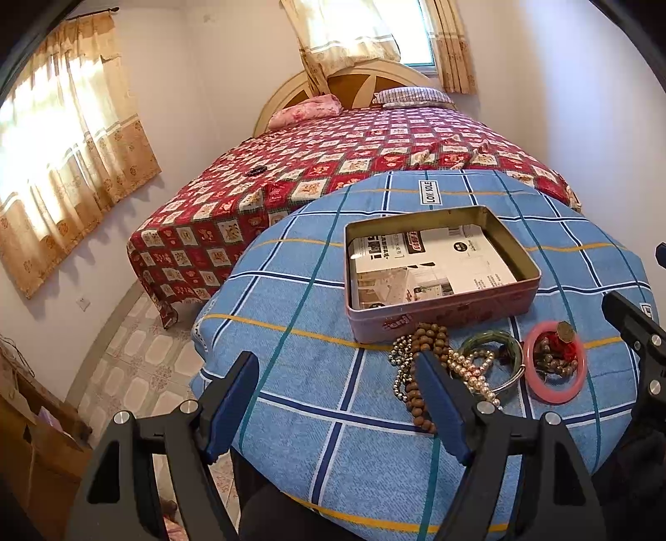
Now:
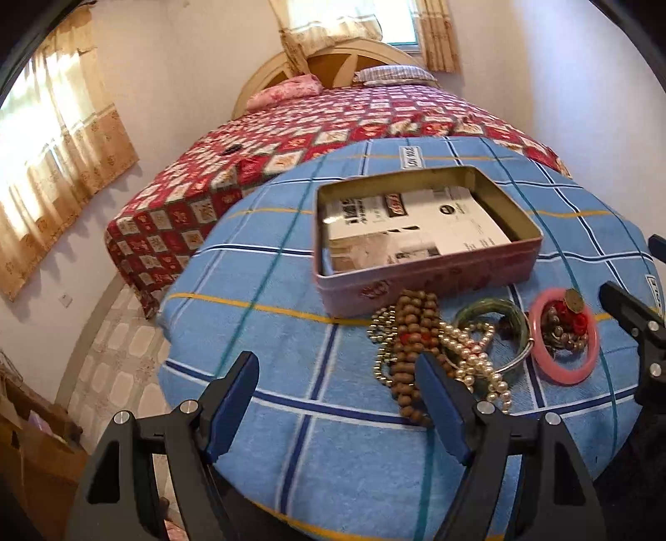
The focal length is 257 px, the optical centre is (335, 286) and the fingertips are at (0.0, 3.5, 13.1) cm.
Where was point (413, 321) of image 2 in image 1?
[427, 349]
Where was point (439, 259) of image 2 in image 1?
[450, 297]
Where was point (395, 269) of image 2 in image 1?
[414, 305]
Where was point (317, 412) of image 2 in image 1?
[346, 420]
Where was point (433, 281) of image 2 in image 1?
[444, 315]
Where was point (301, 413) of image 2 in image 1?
[332, 421]
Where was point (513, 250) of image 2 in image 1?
[513, 289]
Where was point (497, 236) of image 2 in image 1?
[503, 272]
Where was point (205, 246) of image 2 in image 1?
[238, 271]
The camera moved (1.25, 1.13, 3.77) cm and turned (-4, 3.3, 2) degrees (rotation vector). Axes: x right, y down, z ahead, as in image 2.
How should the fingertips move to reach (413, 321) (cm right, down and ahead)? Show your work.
In image 1: (427, 349)
Lens distortion: small
Corrected for the turn = (427, 349) rotated by (4, -3.3, -2) degrees = (411, 326)
Shift in y = 326 − 321 = 5 px, too small to triangulate
Estimated depth ≈ 15.7 cm
Right of the camera ≈ 5.0 cm
Down from the camera ≈ 2.2 cm
From the fingertips = (right, down, depth) − fingertips = (5.0, 2.2, 15.7) − (0.0, 3.5, 13.1) = (5.0, -1.3, 2.6) cm
Between the fingers? no
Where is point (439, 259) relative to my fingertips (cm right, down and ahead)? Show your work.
In image 1: (450, 297)
Lens distortion: too large to triangulate
Estimated depth ≈ 16.6 cm
Right of the camera ≈ 7.1 cm
Down from the camera ≈ -1.9 cm
From the fingertips = (right, down, depth) − fingertips = (7.1, -1.9, 16.6) − (0.0, 3.5, 13.1) = (7.1, -5.4, 3.5) cm
Between the fingers? no
